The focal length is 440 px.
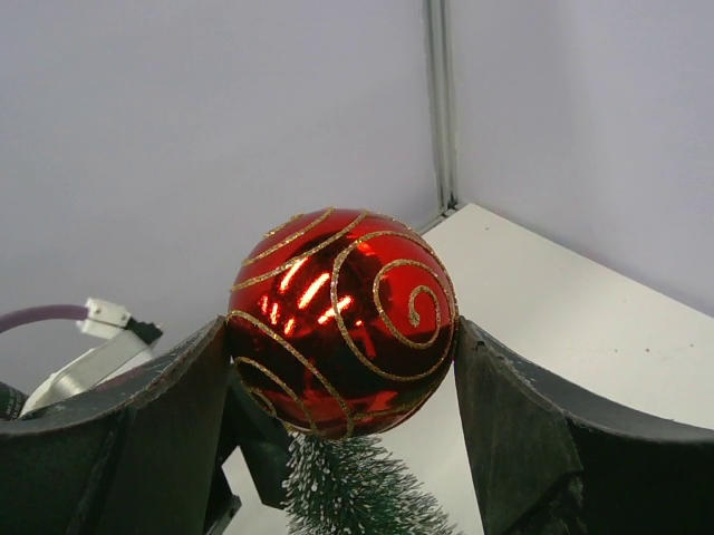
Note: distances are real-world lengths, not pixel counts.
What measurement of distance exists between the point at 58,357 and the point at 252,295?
1.991 feet

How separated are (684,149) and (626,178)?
0.082 meters

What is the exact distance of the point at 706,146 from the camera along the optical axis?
0.500 m

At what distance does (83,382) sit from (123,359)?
0.018 metres

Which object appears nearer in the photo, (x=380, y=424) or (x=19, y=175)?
(x=380, y=424)

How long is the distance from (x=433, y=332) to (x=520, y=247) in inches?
27.09

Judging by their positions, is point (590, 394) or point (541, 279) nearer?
point (590, 394)

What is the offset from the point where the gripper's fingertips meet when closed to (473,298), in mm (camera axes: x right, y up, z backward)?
(190, -23, -550)

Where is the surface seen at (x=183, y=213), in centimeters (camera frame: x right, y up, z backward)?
(-23.8, 7.9, -59.9)

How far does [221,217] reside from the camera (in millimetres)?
635

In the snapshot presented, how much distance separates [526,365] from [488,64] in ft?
2.252

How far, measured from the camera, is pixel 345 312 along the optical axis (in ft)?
0.386

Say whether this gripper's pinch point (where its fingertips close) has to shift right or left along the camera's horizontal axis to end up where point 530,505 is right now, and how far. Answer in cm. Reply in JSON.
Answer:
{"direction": "right", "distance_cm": 3.7}

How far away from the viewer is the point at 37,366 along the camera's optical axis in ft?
1.897

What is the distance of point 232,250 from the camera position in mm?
672

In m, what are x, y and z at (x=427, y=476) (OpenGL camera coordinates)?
(0.084, -0.244, -0.515)

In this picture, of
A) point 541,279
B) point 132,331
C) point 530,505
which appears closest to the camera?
point 530,505

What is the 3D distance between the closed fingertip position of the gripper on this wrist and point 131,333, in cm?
12.1

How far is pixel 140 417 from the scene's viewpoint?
0.257 feet

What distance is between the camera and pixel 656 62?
1.623ft

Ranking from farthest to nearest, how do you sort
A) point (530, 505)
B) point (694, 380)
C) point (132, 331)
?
point (694, 380) → point (132, 331) → point (530, 505)

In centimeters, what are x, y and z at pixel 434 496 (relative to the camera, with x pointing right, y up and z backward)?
(8.9, -25.8, -49.7)

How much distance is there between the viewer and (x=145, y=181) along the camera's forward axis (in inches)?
21.54

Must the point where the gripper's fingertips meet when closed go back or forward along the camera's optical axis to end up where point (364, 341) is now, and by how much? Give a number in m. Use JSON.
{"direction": "back", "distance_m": 0.031}

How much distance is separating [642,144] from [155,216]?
640 mm

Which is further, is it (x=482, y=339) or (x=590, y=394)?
(x=482, y=339)

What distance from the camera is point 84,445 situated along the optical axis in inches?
2.44
